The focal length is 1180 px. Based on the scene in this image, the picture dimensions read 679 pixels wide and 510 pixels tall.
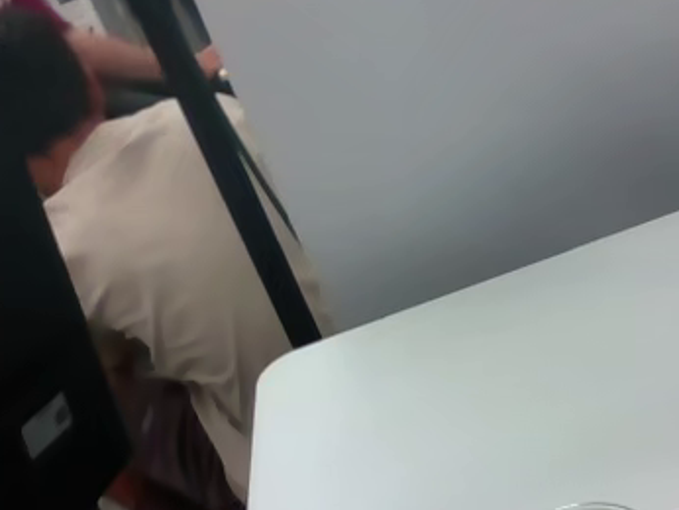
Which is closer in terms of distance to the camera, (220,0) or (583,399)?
(583,399)

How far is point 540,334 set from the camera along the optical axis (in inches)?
27.62

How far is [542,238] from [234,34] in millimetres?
275

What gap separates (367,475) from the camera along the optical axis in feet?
2.108

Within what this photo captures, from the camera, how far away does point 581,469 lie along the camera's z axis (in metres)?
0.575

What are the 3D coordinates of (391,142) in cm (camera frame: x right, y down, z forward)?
(3.8, -8.3, 88.1)

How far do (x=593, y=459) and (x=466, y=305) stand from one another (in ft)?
0.689

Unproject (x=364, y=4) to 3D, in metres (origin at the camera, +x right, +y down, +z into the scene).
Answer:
(0.017, -0.172, 0.836)

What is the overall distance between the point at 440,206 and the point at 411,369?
209 millimetres

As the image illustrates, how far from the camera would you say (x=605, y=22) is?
834mm

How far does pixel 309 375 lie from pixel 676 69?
1.119 ft

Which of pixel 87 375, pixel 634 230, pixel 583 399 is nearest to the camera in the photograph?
pixel 583 399

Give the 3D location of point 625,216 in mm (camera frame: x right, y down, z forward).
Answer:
(217, -29, 899)

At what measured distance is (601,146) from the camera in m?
0.874

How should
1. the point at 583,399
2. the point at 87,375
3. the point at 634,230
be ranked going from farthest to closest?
the point at 87,375 → the point at 634,230 → the point at 583,399

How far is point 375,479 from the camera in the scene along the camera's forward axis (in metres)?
0.635

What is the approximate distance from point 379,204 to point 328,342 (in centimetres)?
14.6

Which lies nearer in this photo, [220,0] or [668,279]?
[668,279]

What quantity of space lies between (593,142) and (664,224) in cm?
13.0

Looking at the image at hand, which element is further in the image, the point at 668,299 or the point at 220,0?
the point at 220,0

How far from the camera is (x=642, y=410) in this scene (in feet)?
1.961

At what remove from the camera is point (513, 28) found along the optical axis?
84.0 cm

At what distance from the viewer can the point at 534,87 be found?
858 mm
